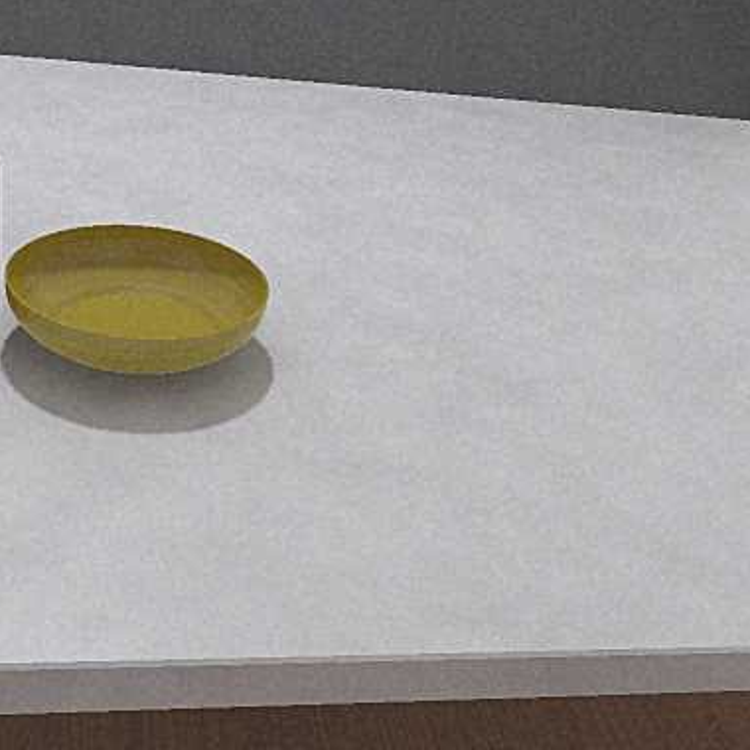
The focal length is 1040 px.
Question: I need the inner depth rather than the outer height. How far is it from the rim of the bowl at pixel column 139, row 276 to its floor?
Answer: about 0.039 metres

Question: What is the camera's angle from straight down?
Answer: about 61 deg

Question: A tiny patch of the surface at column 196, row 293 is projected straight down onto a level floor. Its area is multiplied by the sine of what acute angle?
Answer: about 57 deg

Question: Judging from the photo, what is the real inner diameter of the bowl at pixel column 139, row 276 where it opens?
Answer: about 0.160 metres

